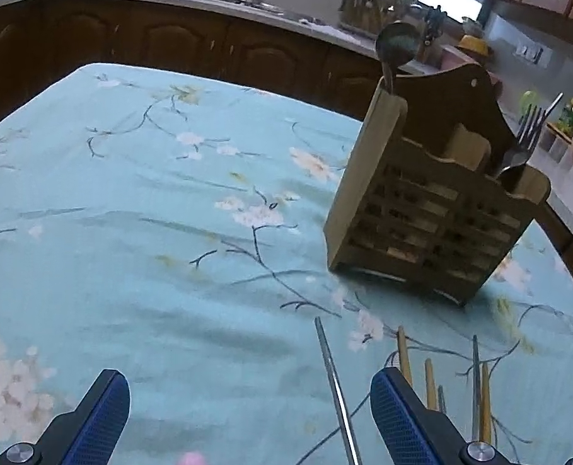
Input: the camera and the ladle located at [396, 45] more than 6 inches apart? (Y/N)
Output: Y.
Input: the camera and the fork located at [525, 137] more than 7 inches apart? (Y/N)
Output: Y.
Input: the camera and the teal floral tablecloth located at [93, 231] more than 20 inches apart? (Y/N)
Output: N.
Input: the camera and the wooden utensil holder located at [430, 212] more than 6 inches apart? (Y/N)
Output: Y.
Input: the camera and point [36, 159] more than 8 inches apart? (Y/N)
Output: Y.
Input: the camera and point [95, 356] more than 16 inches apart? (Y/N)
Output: N.
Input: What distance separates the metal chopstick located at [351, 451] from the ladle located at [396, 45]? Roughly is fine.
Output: Approximately 10 inches.
